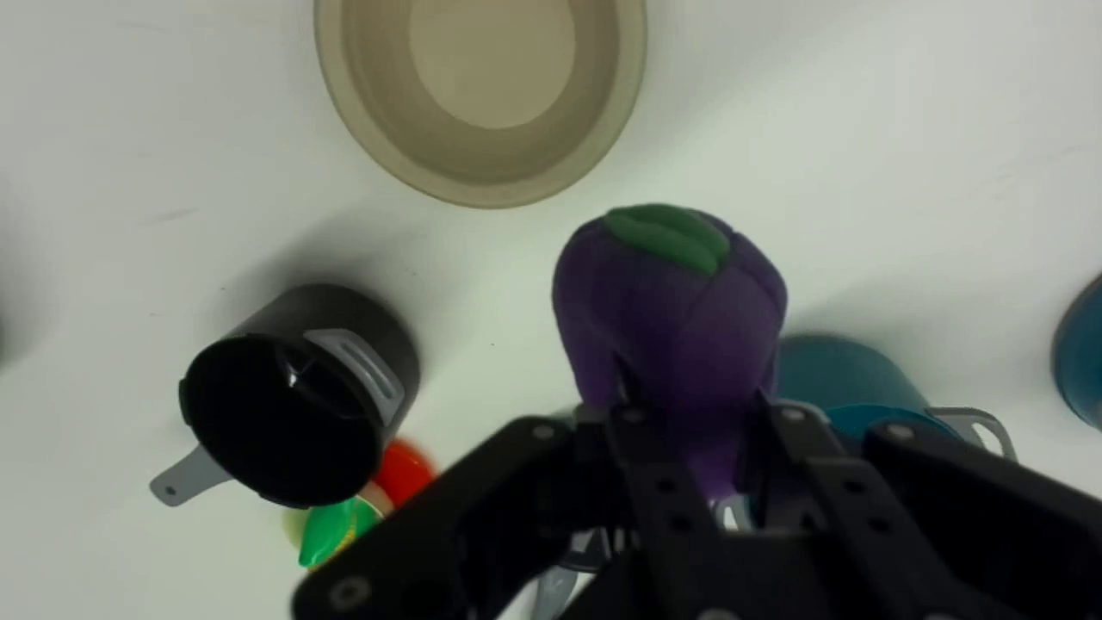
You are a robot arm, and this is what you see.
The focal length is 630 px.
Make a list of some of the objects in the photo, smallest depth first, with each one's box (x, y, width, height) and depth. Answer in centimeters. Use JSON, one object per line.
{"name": "blue cup", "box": [777, 335, 181, 106], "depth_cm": 32.7}
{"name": "beige bowl", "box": [316, 0, 330, 208], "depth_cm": 34.1}
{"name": "black pot", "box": [151, 284, 268, 223], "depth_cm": 41.3}
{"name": "green plastic toy", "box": [299, 497, 83, 72], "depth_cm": 41.7}

